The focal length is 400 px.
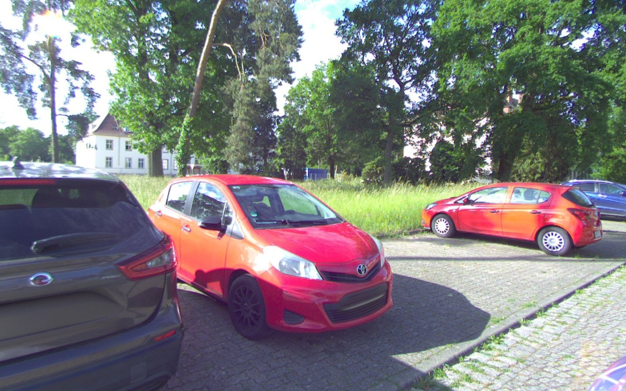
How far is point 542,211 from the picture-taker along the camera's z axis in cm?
909

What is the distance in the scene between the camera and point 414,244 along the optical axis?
9.12m

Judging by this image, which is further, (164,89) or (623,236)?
(164,89)

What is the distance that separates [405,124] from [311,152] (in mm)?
24495

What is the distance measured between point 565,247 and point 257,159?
161ft

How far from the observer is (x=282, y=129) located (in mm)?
55847

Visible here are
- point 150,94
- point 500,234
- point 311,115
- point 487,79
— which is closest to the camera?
point 500,234

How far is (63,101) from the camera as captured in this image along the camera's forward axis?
3859 centimetres

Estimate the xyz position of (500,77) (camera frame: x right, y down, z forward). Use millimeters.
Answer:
(16784, -10187, 37060)

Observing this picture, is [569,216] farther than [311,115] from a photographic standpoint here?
No

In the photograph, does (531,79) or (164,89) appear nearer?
(164,89)

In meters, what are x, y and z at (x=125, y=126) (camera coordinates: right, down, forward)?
(-14.18, -5.03, 29.52)

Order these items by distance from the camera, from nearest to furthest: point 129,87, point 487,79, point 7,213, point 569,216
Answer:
point 7,213, point 569,216, point 129,87, point 487,79

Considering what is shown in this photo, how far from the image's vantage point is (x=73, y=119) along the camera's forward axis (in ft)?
122

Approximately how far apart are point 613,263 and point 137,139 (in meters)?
27.0

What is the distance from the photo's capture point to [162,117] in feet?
92.9

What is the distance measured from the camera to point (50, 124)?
3681cm

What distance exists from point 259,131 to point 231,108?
28712 mm

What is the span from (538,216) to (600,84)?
2997 cm

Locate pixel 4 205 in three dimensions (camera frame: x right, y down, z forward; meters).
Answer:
(-1.59, 0.05, 2.00)

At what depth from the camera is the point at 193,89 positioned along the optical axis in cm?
2562

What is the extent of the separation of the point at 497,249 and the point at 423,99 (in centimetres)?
2493

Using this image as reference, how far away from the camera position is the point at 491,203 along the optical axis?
32.3 feet
